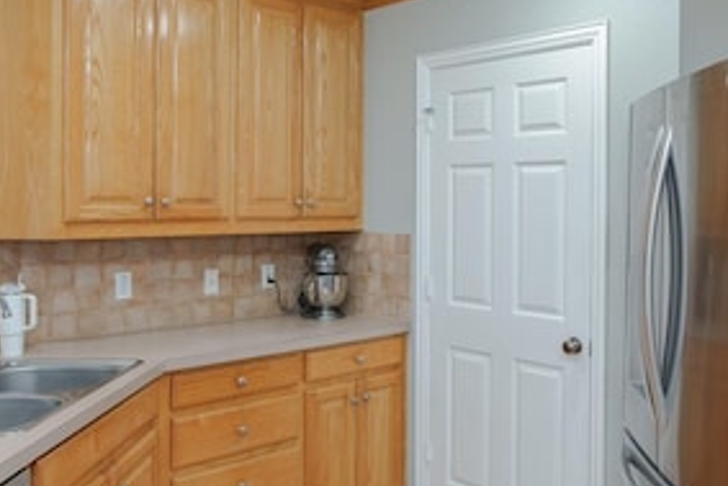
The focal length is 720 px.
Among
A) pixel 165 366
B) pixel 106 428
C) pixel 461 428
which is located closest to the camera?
pixel 106 428

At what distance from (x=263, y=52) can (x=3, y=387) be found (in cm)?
164

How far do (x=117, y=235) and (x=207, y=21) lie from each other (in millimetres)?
940

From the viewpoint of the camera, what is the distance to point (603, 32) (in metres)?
2.51

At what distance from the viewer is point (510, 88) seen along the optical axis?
9.34 ft

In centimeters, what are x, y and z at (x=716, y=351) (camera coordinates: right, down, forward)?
(80, 24, 163)

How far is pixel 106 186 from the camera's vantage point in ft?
8.73

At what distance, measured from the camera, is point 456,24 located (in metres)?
3.03

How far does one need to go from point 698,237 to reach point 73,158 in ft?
6.67

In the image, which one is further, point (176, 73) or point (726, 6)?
point (176, 73)

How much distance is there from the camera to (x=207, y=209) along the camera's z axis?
296 cm

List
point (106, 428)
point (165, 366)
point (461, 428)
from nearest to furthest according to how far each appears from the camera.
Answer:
point (106, 428) < point (165, 366) < point (461, 428)

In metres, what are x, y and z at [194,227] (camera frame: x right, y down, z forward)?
(-0.68, -0.07, 2.93)

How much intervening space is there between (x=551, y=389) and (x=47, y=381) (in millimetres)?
1790

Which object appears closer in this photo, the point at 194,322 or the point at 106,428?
the point at 106,428

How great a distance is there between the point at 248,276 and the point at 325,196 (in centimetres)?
54

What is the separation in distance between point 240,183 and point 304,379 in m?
0.86

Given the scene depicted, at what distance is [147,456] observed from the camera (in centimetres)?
242

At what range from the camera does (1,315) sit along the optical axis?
2524mm

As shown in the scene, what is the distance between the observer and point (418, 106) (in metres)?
3.21

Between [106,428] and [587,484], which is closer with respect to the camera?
[106,428]

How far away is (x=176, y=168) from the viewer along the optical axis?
2.86 meters

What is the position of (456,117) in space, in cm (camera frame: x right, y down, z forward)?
(40, -55, 307)
